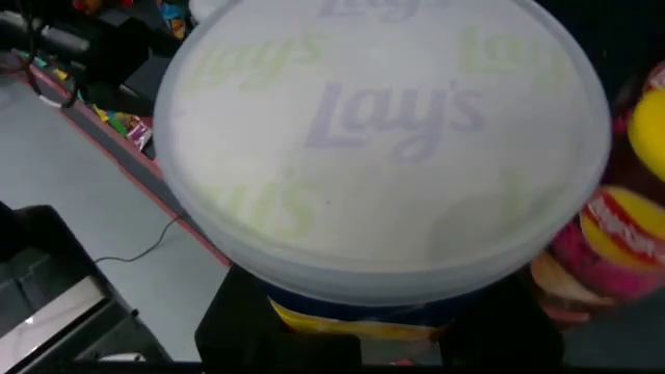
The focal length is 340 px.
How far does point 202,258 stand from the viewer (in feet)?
4.40

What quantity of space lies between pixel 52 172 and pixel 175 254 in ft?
2.74

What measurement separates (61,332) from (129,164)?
1298mm

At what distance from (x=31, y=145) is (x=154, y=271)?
3.351 ft

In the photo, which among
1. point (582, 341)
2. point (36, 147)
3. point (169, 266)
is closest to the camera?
point (582, 341)

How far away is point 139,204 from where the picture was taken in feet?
4.92

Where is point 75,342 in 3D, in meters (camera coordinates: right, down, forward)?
(-0.324, 0.198, 0.438)

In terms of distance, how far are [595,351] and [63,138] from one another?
2149 millimetres

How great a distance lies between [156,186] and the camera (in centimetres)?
146.7

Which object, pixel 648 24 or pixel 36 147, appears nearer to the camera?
pixel 648 24

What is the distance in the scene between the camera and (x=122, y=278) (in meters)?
1.35

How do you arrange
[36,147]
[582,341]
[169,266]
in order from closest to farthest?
[582,341]
[169,266]
[36,147]

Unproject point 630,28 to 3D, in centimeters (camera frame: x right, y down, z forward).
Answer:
(29.7, -15.7, 33.4)

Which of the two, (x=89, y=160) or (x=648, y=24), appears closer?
(x=648, y=24)

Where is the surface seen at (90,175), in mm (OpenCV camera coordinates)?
(-1120, -61, 1609)

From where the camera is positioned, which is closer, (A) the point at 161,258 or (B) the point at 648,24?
(B) the point at 648,24

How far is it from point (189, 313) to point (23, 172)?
46.19 inches

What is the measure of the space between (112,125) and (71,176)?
740mm

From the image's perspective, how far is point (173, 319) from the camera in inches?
48.98

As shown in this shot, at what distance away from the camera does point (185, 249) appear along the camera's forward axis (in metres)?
1.37

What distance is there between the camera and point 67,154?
168.3 centimetres

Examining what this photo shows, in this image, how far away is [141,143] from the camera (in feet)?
3.46

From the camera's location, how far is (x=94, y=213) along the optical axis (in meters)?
1.50
